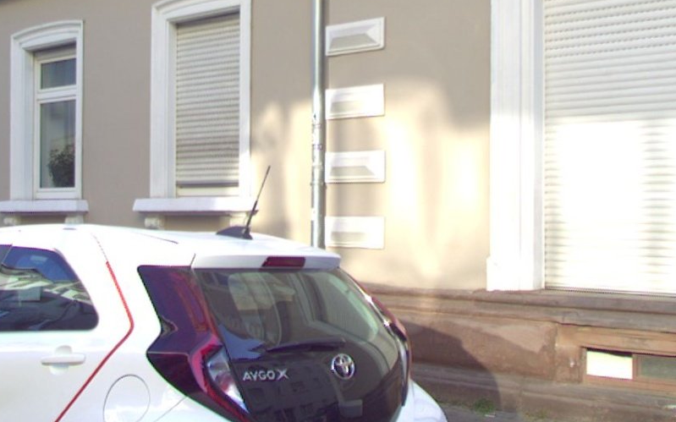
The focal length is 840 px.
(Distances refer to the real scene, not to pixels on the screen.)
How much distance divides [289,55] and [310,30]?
0.29 m

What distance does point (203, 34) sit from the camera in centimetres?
850

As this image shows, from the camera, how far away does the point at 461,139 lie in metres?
6.61

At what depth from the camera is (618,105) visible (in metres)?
6.26

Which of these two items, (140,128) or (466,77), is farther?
(140,128)

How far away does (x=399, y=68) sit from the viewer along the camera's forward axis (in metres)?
6.88

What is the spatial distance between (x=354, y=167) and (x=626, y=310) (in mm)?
2301

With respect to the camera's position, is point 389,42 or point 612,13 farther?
point 389,42

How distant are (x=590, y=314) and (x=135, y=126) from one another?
492 cm

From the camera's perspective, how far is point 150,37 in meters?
8.64

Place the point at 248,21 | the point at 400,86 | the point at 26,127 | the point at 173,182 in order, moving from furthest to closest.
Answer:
1. the point at 26,127
2. the point at 173,182
3. the point at 248,21
4. the point at 400,86

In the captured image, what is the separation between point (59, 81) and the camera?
10287 millimetres

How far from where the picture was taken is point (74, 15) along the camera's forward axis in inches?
364

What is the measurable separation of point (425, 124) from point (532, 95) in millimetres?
843

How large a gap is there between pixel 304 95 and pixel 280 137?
0.44 m

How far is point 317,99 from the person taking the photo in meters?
7.35

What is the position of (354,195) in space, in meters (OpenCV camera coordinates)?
(0.13, -0.13, 7.08)

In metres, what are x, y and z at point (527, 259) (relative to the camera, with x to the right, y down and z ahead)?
(1.36, 0.34, 6.38)

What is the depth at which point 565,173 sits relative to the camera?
6494 mm

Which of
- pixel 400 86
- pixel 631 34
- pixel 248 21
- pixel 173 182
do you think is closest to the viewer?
pixel 631 34

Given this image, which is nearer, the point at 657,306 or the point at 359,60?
the point at 657,306

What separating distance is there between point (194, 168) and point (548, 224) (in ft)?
12.0

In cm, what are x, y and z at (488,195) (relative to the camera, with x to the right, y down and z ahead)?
(110, -12, 650)
